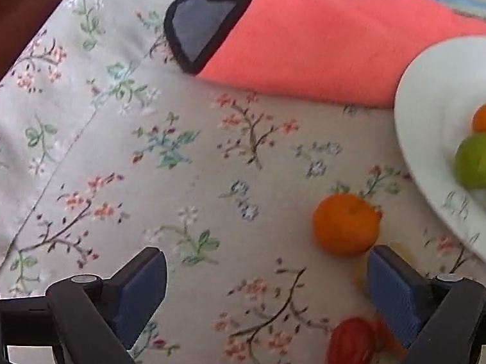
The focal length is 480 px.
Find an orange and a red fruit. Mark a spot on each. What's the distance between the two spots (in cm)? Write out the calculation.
Orange: pixel (346, 224), depth ≈ 22.7 cm
Red fruit: pixel (351, 347), depth ≈ 19.4 cm
Difference in the image plane ≈ 5.0 cm
Depth difference = 22.7 - 19.4 = 3.3 cm
Distance = sqrt(difference in the image plane^2 + depth difference^2) = sqrt(5.0^2 + 3.3^2) = 6.0 cm
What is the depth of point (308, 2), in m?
0.325
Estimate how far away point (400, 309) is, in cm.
11.1
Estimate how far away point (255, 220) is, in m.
0.251
